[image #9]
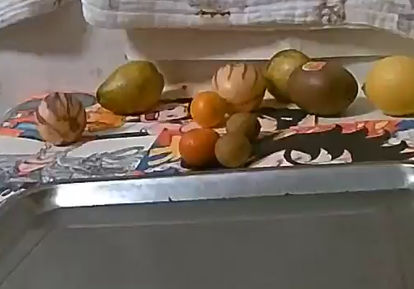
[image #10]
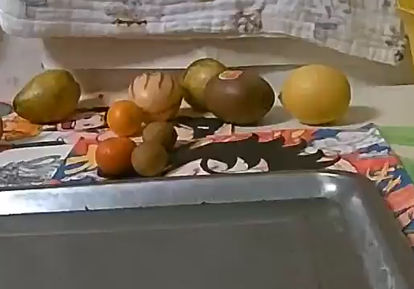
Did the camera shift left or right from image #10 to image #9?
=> left
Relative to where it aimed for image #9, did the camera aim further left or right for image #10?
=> right
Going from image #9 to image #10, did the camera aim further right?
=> yes
